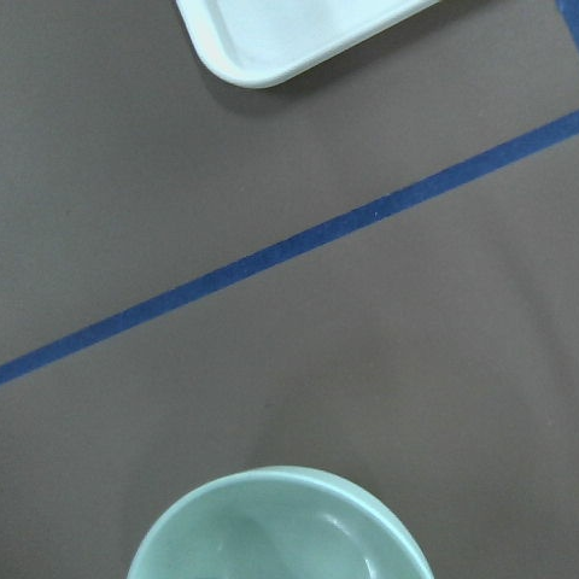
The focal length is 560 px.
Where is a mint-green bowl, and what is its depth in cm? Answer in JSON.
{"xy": [276, 521], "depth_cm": 26.8}
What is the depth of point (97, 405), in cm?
29.8
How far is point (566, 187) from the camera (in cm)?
24.9
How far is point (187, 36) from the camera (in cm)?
28.6
